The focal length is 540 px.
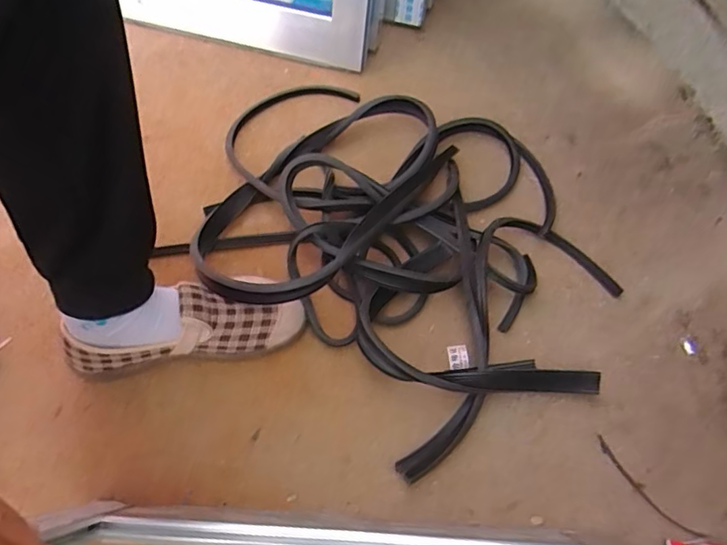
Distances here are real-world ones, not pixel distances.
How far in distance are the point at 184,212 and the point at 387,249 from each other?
0.862ft

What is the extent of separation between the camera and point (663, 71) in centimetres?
86.8

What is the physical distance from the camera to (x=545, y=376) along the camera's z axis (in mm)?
578

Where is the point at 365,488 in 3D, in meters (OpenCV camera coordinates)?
(0.002, 0.220, 0.552)

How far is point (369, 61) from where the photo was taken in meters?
0.815

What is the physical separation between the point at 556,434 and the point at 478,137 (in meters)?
0.405

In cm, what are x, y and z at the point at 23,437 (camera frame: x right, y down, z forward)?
(-35.5, 17.2, 56.8)

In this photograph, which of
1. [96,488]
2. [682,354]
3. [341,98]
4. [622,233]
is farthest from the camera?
[341,98]

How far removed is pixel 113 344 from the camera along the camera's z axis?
0.537 metres

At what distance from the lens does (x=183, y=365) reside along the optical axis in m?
0.607

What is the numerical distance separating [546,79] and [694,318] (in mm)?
409

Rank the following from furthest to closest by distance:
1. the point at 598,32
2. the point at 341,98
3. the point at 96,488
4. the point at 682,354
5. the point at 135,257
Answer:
the point at 598,32
the point at 341,98
the point at 682,354
the point at 96,488
the point at 135,257

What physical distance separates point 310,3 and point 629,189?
52.8cm

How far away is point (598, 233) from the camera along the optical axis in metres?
0.693

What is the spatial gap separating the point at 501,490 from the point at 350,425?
16.6 centimetres

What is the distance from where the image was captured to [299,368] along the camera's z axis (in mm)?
606

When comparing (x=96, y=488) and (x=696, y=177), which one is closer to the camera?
(x=96, y=488)

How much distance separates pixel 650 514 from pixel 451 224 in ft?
1.202

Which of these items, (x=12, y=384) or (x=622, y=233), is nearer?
(x=12, y=384)

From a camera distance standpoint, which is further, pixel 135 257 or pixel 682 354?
pixel 682 354

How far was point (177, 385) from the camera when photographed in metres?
0.598

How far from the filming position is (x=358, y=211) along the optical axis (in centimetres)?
65.4

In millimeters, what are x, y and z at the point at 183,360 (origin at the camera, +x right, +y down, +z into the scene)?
(-202, 99, 609)
